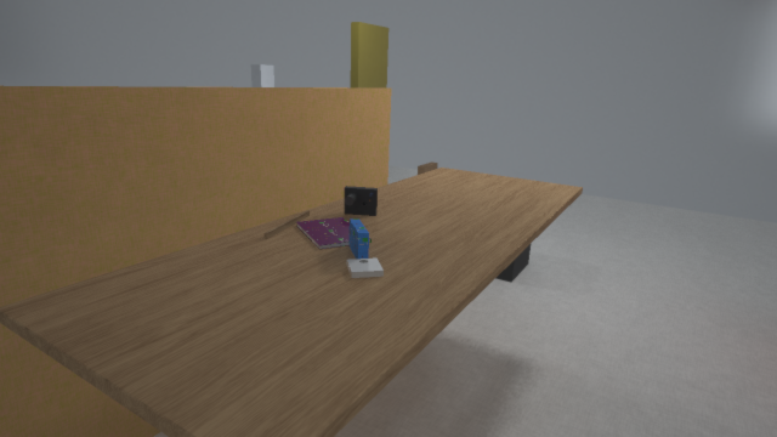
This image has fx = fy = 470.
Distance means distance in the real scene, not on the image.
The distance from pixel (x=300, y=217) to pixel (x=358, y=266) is 0.43 metres.
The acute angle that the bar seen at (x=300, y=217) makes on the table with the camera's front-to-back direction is 17 deg.
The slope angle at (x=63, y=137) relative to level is 90 deg.
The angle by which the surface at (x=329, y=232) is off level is 0 deg.
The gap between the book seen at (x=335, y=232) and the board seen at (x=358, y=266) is 0.12 metres.
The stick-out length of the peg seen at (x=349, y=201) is 0.05 metres.
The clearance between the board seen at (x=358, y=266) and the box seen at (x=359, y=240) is 0.01 metres.
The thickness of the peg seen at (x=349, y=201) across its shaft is 0.03 metres.
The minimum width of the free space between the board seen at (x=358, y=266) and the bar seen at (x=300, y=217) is 0.28 metres.
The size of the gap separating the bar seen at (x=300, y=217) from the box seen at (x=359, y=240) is 0.23 metres.
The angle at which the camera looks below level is 17 deg.
